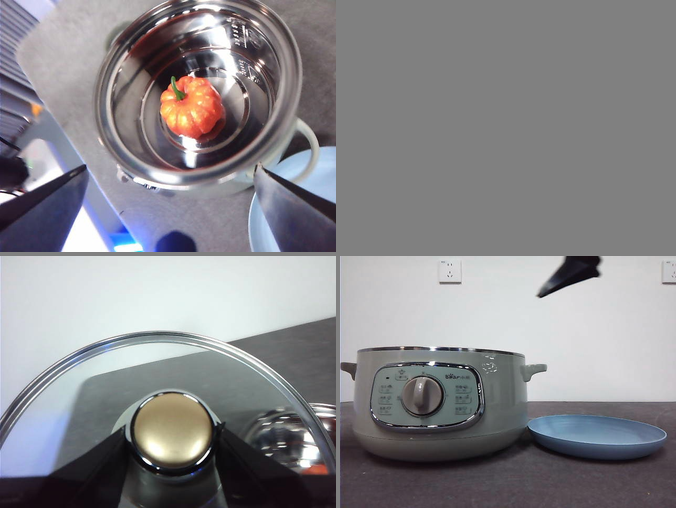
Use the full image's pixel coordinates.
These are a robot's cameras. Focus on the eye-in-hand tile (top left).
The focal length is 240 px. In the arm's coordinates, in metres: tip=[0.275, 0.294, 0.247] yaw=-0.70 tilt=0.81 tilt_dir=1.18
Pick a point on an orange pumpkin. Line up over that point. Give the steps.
Orange pumpkin: pixel (190, 106)
Spot straight below the gripper: (219, 202)
Gap right in the image ≈ -0.014 m
Gap up in the image ≈ 0.101 m
Image right, in the arm's axes = (cos(yaw), sin(yaw)) = (cos(-0.70), sin(-0.70)) = (0.765, -0.644)
Image up, in the arm's axes = (-sin(yaw), cos(yaw)) = (0.644, 0.765)
Move = gap right × image right + gap up × image up = -0.014 × (0.765, -0.644) + 0.101 × (0.644, 0.765) = (0.054, 0.086) m
Goal = tip + move = (0.275, 0.294) + (0.054, 0.086) = (0.329, 0.380) m
Distance to move = √(0.054² + 0.086²) = 0.102 m
Already lined up (within 0.02 m)? 0.102 ≥ 0.02, so no
